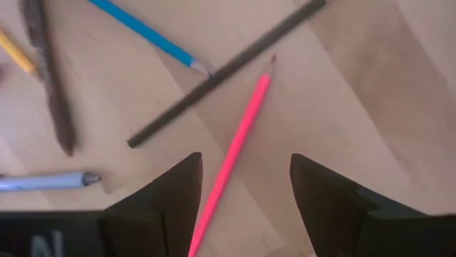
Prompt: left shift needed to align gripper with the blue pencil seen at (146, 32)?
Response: Yes.

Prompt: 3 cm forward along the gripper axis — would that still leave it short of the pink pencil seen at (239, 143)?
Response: Yes.

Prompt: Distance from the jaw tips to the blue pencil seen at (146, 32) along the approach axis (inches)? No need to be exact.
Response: ~3 in.

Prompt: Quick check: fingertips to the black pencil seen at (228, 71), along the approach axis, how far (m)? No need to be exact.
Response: ~0.06 m.

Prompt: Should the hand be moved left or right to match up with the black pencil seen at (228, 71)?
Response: Left.

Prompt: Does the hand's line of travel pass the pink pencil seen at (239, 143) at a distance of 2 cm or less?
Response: Yes.

